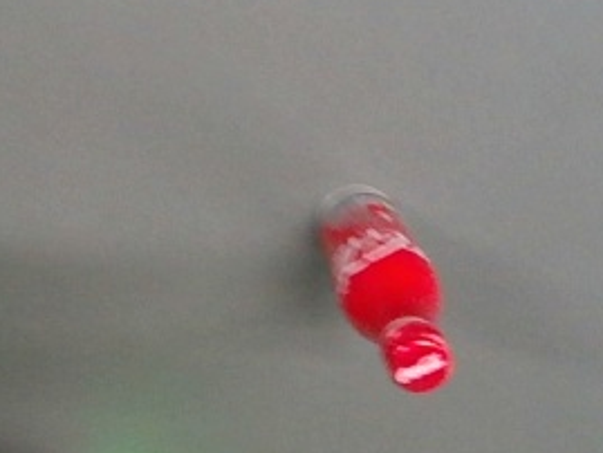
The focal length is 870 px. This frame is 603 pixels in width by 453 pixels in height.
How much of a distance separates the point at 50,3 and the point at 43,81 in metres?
0.047

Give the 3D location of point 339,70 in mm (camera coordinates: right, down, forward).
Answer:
(22, -95, 526)

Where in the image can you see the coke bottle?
[379, 288]

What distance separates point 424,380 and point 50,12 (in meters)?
0.299

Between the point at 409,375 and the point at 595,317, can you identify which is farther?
the point at 595,317

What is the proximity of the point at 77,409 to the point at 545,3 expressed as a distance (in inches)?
15.60

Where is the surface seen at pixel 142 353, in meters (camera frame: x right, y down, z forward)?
(-0.107, 0.084, 0.572)

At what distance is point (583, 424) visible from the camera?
62.6 centimetres

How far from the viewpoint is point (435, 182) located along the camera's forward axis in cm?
55.6

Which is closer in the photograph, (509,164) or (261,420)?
(509,164)

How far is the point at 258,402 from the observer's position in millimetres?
593

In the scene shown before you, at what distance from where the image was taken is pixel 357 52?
52.3cm

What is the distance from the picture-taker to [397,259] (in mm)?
436

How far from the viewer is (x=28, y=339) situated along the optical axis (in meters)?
0.559

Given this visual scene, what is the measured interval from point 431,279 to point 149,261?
0.200 m

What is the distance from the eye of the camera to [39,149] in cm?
51.9

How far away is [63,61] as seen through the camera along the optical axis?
50.4 cm

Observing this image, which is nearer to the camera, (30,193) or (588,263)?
(30,193)
